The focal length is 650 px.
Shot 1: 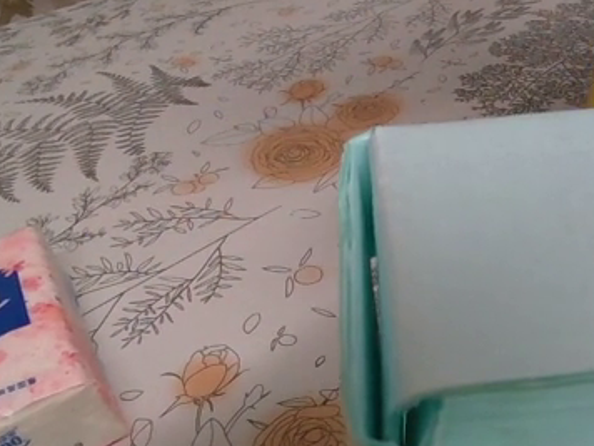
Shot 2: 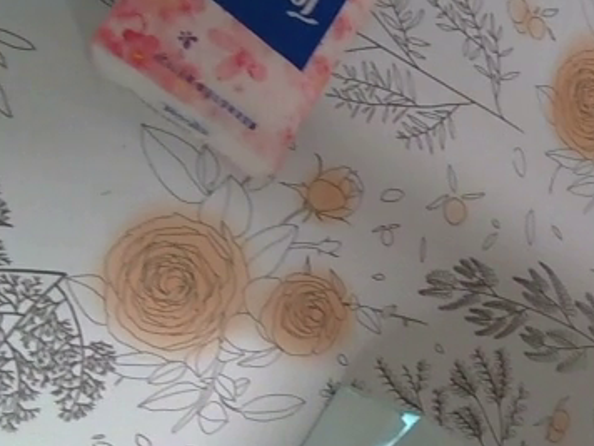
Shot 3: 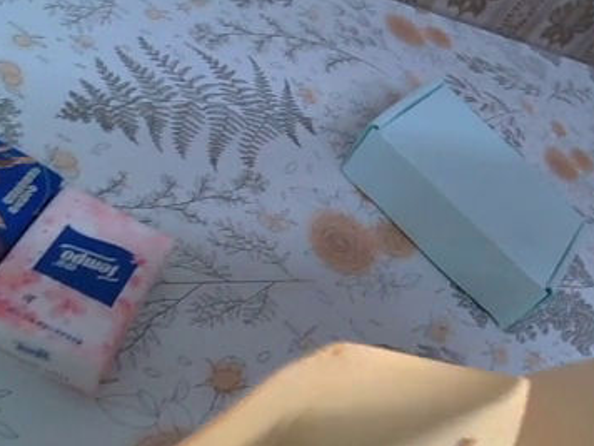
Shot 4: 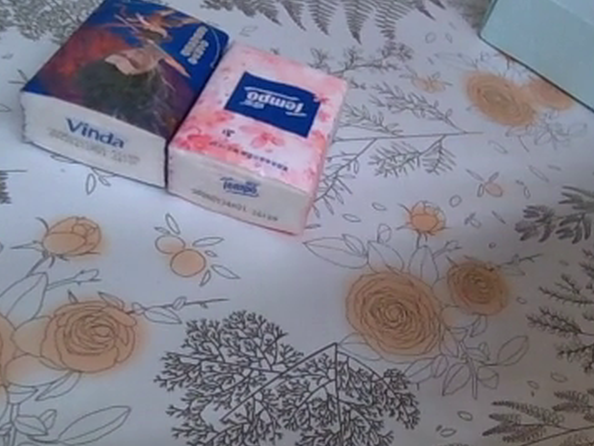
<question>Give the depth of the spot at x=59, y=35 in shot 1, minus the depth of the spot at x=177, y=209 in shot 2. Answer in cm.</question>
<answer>23.1 cm.</answer>
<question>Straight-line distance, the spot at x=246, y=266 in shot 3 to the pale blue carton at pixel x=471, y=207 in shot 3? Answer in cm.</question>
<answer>14.5 cm.</answer>
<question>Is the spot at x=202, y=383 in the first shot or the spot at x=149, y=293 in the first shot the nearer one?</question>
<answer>The spot at x=202, y=383 in the first shot.</answer>
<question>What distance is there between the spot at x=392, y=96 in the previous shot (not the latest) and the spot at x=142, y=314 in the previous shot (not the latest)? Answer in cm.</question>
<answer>28.4 cm.</answer>
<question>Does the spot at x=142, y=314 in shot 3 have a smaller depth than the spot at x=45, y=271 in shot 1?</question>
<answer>No.</answer>
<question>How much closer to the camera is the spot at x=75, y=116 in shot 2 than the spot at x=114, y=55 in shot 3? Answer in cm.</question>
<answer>21.5 cm.</answer>
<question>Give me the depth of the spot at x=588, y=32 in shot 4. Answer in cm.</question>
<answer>35.9 cm.</answer>
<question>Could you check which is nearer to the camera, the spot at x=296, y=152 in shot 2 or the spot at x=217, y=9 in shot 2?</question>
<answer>The spot at x=217, y=9 in shot 2.</answer>
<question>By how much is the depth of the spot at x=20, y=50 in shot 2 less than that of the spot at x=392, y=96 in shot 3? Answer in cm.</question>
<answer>32.8 cm.</answer>
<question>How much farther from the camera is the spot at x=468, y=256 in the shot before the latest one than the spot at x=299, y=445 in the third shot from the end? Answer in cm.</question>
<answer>19.0 cm.</answer>
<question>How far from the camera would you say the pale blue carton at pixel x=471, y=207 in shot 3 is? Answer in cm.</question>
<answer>39.4 cm.</answer>
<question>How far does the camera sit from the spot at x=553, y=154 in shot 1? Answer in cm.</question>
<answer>6.3 cm.</answer>
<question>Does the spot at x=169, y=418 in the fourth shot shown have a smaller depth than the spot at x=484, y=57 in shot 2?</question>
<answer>Yes.</answer>
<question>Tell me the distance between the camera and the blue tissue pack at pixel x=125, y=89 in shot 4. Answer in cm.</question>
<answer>24.6 cm.</answer>
